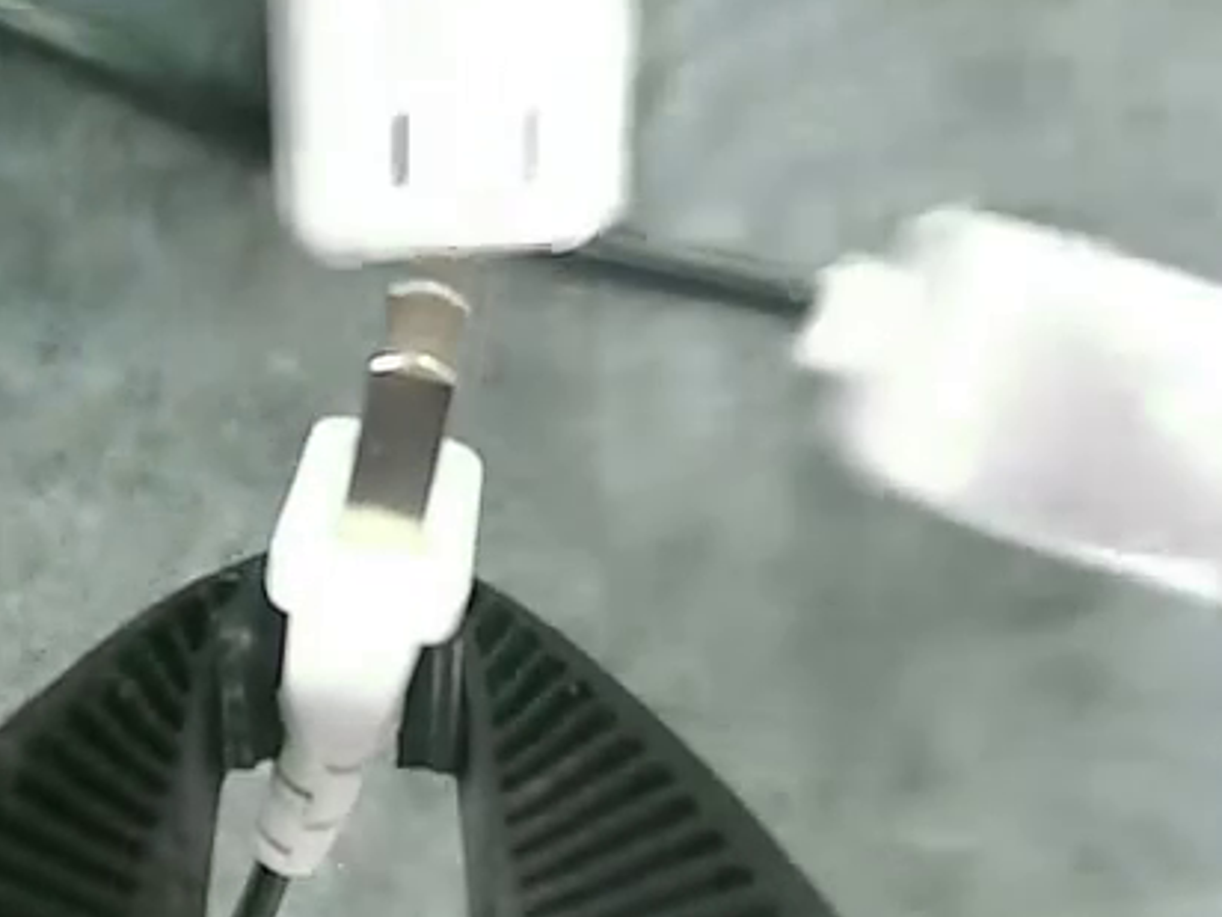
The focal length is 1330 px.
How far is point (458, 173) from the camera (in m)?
0.118
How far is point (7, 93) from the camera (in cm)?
13.5
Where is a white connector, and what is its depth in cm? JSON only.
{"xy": [1110, 411], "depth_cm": 12.5}
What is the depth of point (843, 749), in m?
0.168
